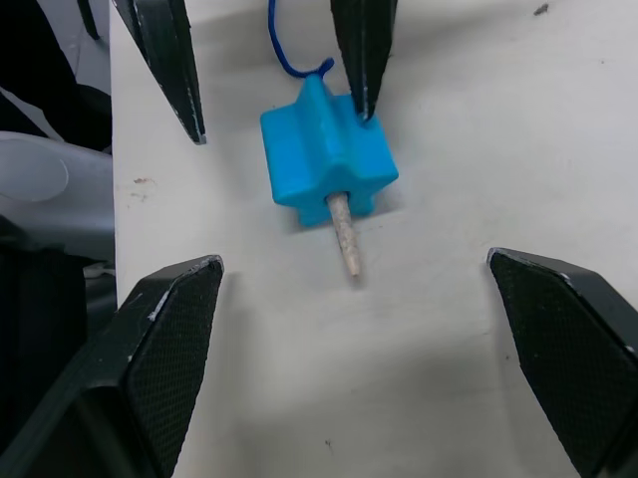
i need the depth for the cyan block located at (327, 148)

9.7 centimetres

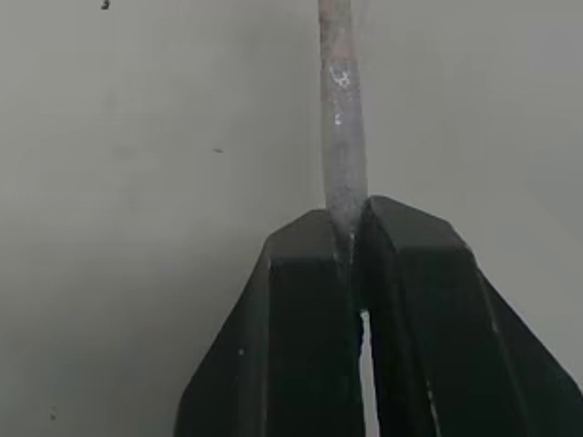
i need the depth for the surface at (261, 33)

12.4 centimetres

